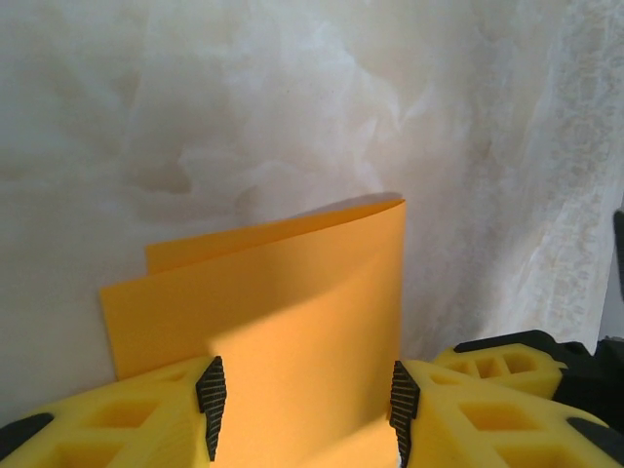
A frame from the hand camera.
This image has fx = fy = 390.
Operator: Give the straight-line distance between the orange sheet at 293,297 and the tool tip. Report lengths in cm. Leave out the unit.
Robot: 2.4
